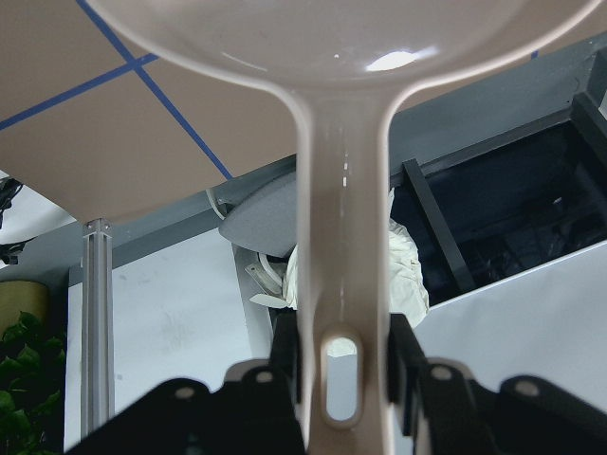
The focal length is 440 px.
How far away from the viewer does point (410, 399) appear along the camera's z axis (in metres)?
0.117

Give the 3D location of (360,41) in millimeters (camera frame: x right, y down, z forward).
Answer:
(22, -81, 192)

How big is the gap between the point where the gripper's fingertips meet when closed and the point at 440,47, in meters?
0.127

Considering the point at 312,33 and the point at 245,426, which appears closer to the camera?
the point at 245,426

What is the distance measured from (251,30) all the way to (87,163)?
19.11 inches

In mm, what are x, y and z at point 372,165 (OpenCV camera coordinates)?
(20, -20, 147)

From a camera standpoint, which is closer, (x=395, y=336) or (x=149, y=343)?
(x=395, y=336)

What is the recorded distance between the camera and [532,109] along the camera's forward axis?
201.4 cm

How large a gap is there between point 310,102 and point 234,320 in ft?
5.698

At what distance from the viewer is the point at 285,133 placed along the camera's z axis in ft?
2.074

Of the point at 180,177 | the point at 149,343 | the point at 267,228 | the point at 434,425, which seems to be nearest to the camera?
the point at 434,425

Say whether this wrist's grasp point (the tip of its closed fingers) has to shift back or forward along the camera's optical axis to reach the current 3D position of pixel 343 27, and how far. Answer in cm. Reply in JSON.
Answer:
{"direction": "forward", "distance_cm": 3.2}

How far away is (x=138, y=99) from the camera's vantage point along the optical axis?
523 millimetres

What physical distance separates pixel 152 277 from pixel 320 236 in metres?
1.970

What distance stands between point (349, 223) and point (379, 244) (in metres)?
0.012

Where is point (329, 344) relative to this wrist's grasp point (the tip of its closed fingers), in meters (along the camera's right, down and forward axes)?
(-0.005, -0.001, -0.016)

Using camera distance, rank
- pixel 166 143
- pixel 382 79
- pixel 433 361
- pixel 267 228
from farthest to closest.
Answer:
pixel 267 228, pixel 166 143, pixel 382 79, pixel 433 361

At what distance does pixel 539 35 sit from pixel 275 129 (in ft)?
1.625

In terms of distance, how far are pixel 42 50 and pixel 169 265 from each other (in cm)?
161.1

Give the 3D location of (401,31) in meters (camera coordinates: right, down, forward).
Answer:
(0.039, -0.084, 0.191)

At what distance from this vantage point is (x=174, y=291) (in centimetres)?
191.5

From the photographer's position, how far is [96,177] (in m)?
0.613

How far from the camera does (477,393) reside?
10.6cm

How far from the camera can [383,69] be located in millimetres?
190

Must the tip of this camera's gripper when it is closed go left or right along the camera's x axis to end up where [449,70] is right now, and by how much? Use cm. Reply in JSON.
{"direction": "right", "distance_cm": 3.7}

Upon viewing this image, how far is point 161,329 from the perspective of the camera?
1855 millimetres

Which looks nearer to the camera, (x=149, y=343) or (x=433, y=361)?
(x=433, y=361)
